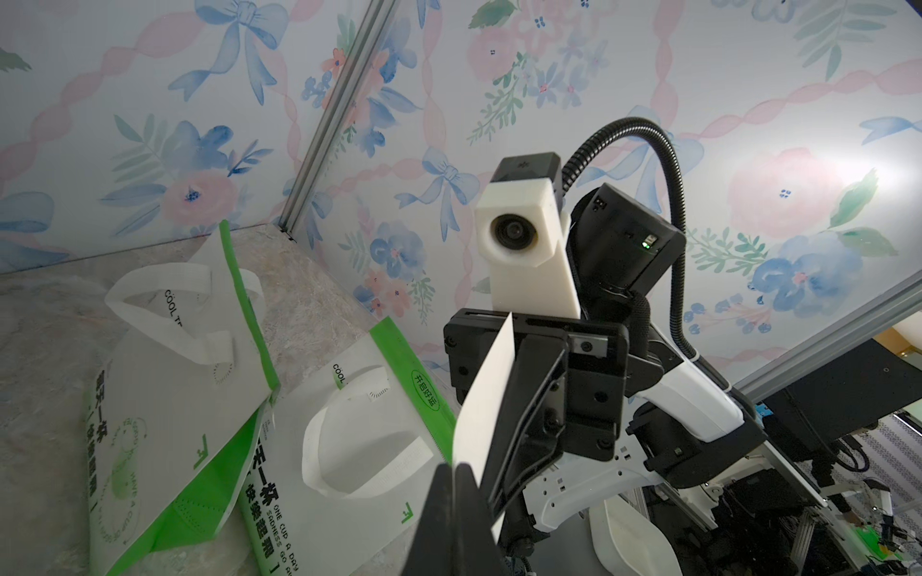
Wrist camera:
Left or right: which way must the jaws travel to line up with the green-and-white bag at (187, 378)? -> Left
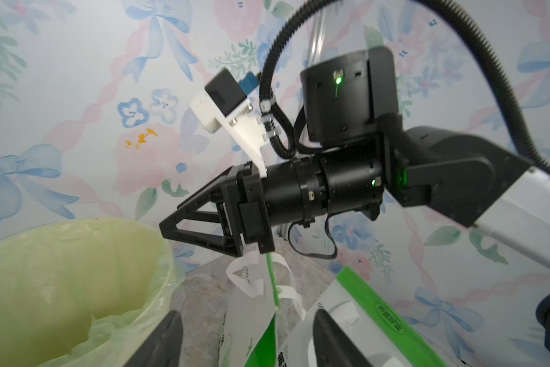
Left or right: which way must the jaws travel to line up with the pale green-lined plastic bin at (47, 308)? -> Left
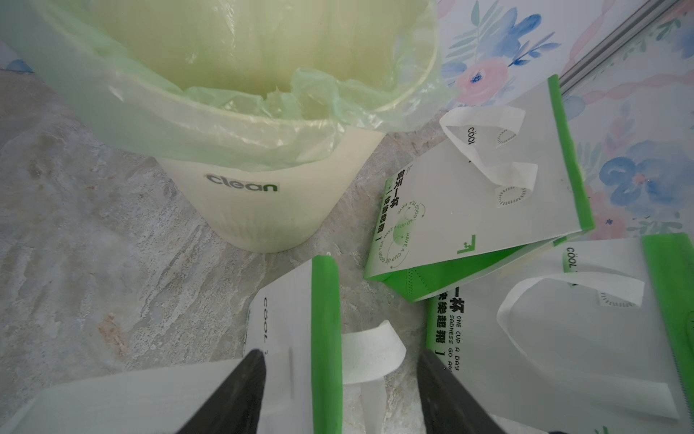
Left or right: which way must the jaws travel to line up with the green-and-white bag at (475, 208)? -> Right
